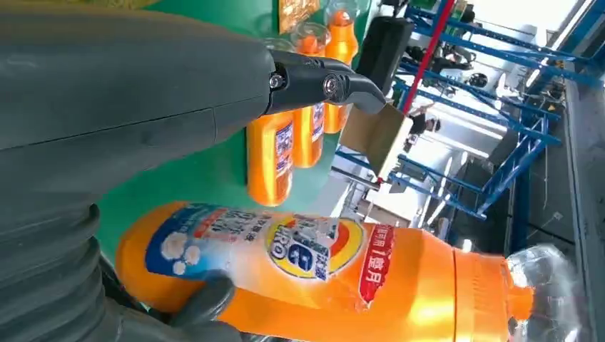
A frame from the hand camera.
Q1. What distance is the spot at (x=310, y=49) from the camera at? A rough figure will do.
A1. I'd say 18in.

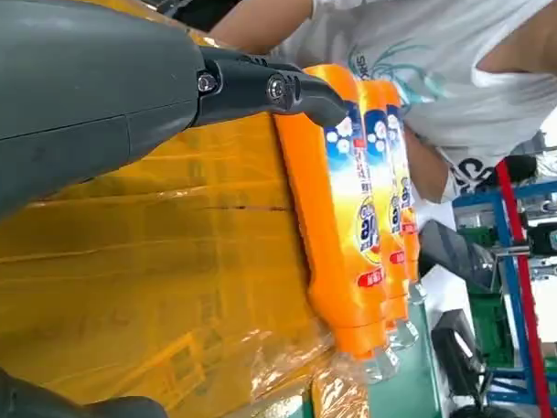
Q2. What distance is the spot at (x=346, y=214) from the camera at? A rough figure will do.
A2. I'd say 13in.

